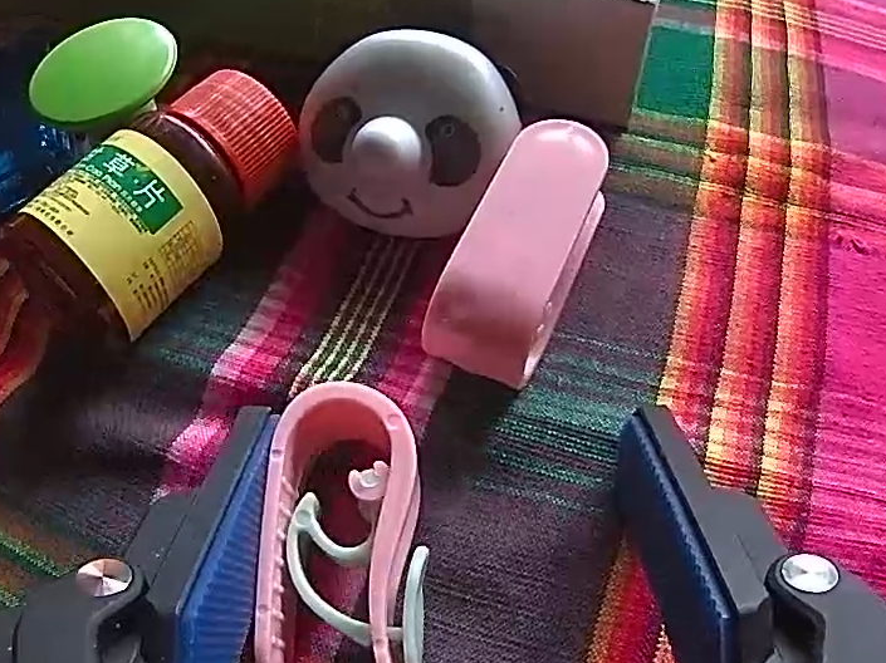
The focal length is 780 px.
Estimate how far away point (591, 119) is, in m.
0.17
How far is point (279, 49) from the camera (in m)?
0.19
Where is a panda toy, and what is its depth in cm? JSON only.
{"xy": [409, 132], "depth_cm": 14.2}
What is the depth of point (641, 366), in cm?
13.6
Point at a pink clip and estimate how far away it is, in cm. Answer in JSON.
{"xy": [346, 546], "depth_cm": 11.3}
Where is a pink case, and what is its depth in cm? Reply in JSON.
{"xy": [515, 258], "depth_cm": 12.5}
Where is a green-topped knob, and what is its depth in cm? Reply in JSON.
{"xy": [103, 69], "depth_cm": 14.5}
